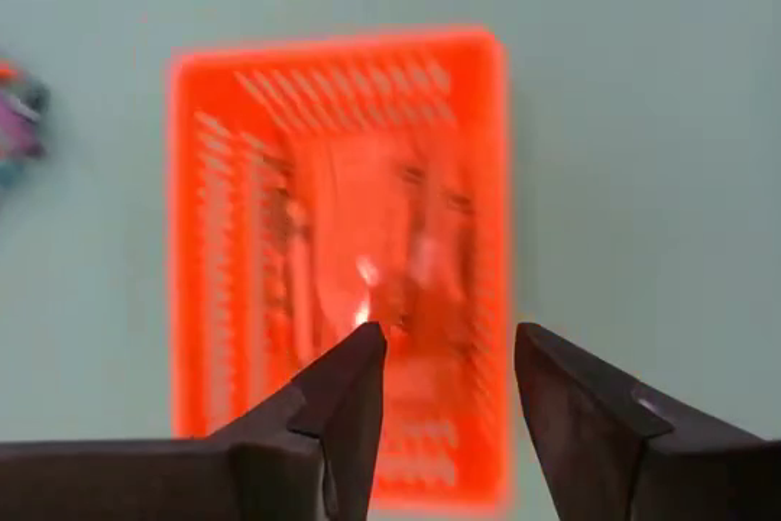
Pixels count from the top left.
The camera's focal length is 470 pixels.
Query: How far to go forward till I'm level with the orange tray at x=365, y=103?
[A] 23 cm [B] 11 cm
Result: B
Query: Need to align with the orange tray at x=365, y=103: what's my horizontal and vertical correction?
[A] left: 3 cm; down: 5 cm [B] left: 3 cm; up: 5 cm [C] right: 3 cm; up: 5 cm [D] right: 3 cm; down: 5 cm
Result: B
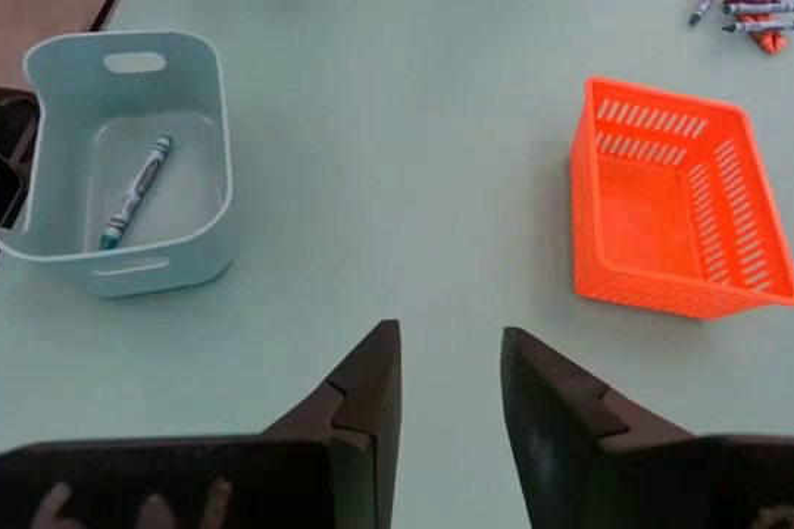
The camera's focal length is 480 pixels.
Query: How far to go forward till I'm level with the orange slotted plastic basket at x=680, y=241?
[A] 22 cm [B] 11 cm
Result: A
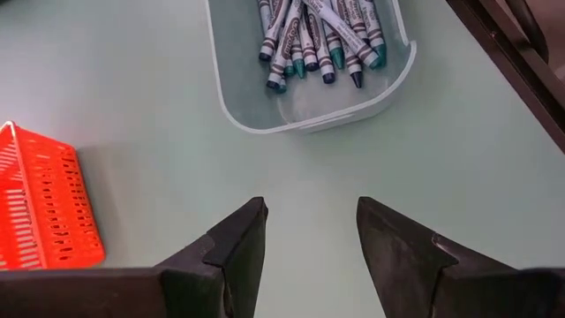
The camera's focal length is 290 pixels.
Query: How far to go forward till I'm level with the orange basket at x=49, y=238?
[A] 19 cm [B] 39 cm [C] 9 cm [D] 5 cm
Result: C
